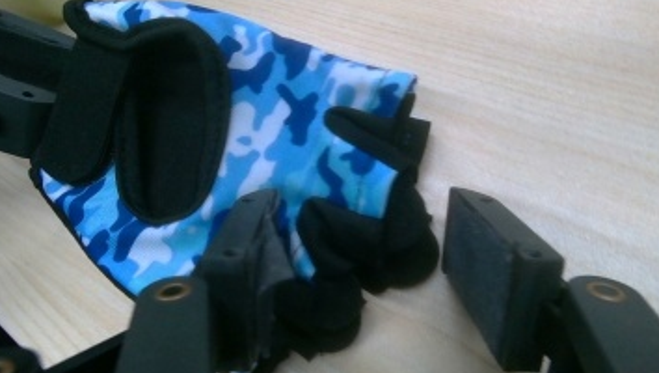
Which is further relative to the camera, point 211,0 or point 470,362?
point 211,0

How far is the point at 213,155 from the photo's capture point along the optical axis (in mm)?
125

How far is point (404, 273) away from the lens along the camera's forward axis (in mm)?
113

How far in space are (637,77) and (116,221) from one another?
162 millimetres

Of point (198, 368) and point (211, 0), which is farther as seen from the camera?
point (211, 0)

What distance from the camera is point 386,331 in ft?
0.364

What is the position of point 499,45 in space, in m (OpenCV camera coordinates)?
(0.054, -0.045, 0.130)

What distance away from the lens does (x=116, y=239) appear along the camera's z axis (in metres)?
0.131

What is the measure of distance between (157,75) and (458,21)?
0.333 ft

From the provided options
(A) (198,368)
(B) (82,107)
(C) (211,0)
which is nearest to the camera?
(A) (198,368)

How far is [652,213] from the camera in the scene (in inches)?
3.87

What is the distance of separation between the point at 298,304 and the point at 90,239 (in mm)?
75

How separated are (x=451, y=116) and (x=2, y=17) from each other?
0.565 feet

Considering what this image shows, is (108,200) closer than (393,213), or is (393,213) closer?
(393,213)

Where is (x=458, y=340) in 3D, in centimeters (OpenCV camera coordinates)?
(3.4, 4.0, 10.4)

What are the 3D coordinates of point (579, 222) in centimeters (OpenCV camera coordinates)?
(6.4, 0.9, 10.3)

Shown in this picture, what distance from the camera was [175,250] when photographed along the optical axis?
5.00 inches

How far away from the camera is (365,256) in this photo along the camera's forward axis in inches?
4.41

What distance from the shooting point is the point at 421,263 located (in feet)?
0.369

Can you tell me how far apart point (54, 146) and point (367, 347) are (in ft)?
0.388

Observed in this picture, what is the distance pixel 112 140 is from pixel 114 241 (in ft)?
0.109

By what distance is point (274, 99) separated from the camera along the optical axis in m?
0.126

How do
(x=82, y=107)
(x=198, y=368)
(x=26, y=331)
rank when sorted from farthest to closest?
(x=26, y=331), (x=82, y=107), (x=198, y=368)
